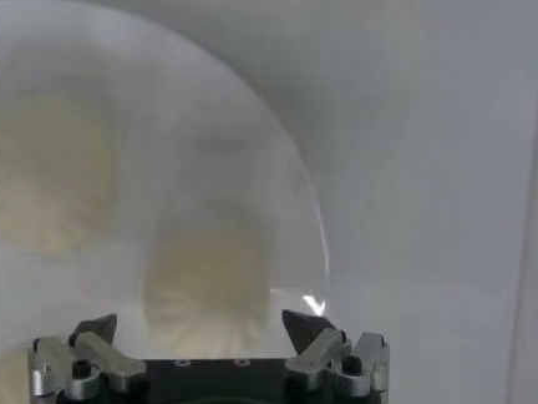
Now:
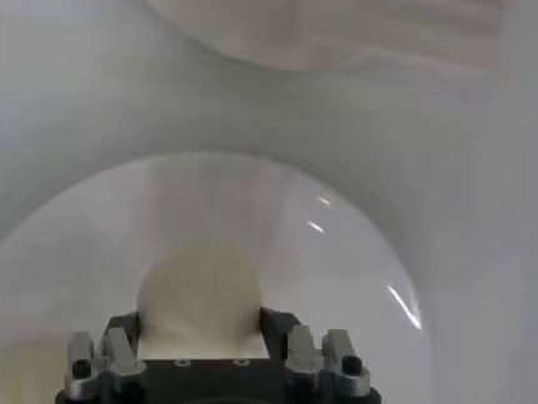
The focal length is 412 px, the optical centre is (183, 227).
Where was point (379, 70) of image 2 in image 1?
out of view
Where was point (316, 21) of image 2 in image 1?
out of view
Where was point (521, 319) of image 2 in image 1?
[408, 196]
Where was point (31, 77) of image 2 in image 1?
out of view
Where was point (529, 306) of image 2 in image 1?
[416, 182]
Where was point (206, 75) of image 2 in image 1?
out of view
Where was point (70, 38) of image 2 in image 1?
out of view
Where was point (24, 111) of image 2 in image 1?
out of view
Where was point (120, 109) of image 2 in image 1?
out of view
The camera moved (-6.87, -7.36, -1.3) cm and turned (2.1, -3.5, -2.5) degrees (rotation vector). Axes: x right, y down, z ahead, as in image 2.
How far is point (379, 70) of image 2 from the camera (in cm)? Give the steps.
In image 1: out of view, so can't triangulate
Depth by eye ≈ 27.3 cm
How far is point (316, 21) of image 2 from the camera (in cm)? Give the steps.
In image 1: out of view, so can't triangulate
Depth by eye ≈ 25.2 cm
